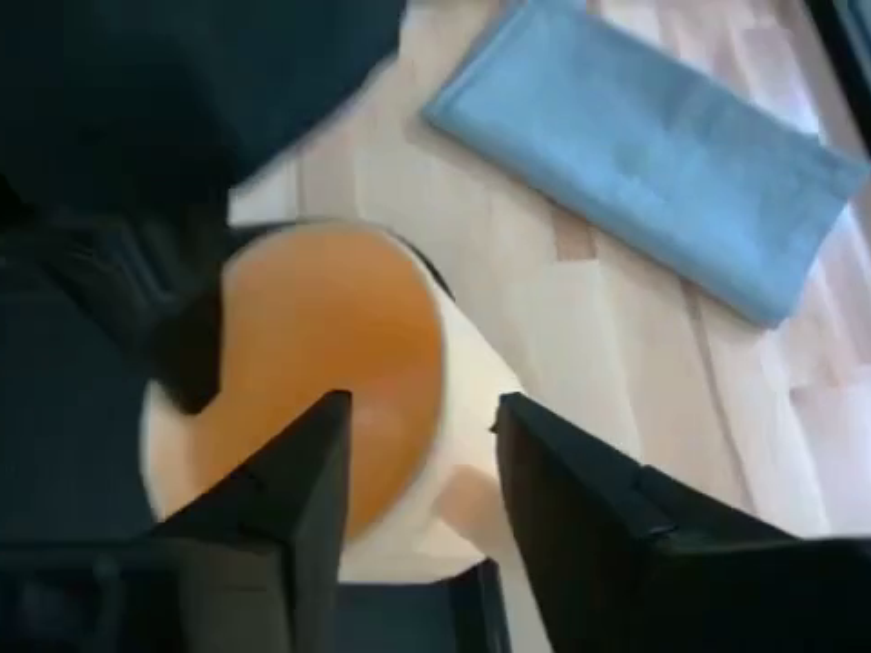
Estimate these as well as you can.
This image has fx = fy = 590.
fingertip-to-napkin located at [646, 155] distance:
30.7 cm
